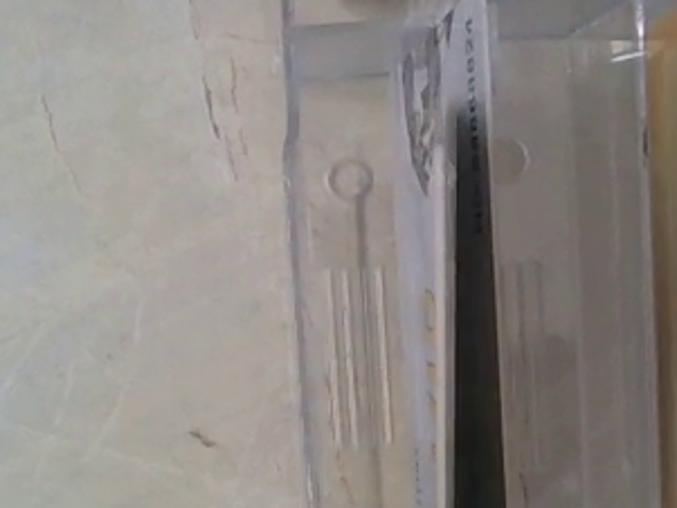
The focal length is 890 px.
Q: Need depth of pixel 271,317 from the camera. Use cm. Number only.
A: 15.5
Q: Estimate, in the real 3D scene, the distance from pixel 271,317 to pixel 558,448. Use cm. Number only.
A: 5.5
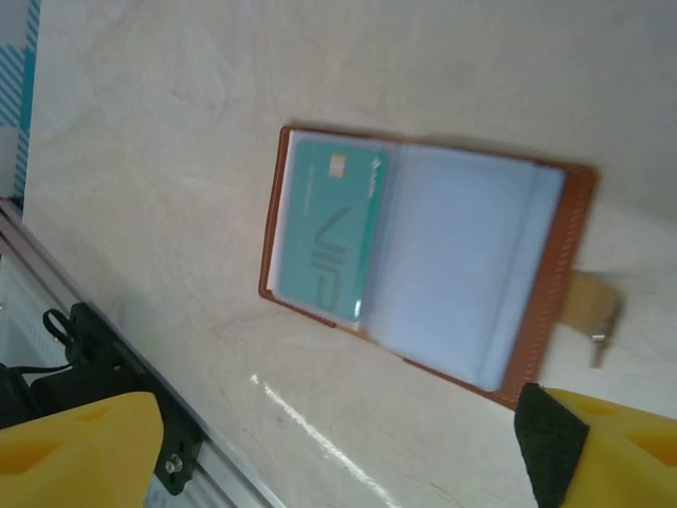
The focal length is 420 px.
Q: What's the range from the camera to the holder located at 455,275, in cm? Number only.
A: 18.0
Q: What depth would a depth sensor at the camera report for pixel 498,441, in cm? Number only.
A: 18.7
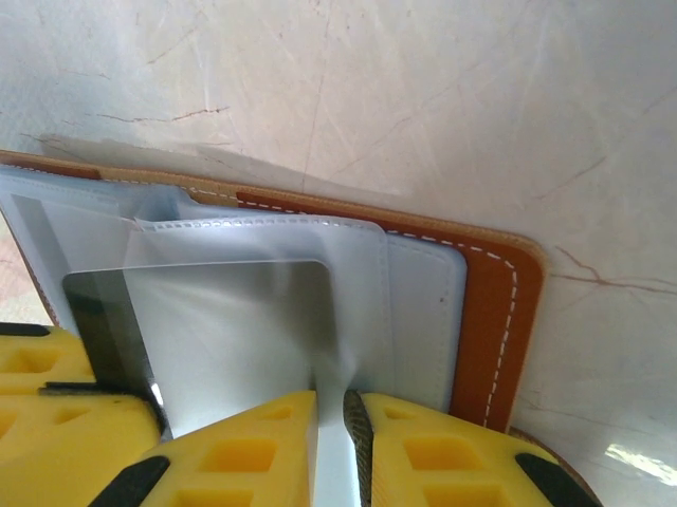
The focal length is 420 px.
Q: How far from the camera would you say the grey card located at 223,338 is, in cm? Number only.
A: 9.4
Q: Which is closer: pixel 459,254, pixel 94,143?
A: pixel 459,254
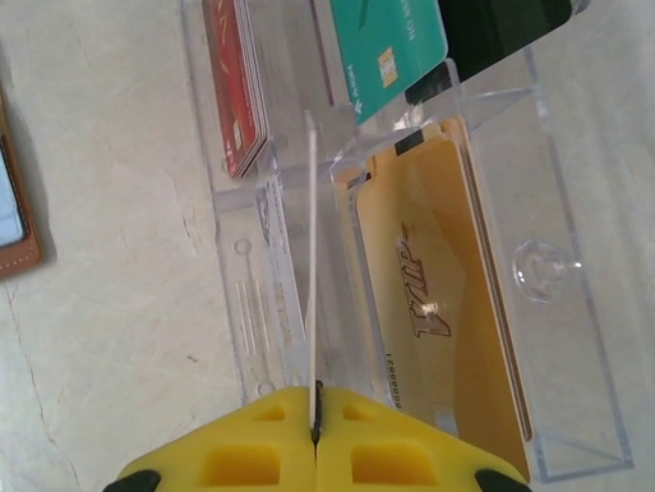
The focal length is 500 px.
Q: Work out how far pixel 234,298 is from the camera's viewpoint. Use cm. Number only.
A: 21.7
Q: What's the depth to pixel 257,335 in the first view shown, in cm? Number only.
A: 15.5
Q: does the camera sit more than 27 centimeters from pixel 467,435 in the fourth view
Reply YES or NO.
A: NO
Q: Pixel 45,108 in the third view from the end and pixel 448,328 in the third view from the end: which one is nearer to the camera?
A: pixel 448,328 in the third view from the end
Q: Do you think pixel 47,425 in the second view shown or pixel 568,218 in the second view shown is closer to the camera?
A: pixel 47,425 in the second view shown
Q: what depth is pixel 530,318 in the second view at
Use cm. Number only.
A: 16.6
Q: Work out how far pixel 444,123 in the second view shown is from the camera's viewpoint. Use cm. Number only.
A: 18.7
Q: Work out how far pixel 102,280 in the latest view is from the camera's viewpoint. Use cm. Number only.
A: 21.3
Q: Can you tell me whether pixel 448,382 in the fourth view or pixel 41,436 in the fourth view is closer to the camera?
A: pixel 448,382 in the fourth view
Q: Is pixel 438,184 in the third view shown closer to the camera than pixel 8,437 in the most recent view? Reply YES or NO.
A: YES
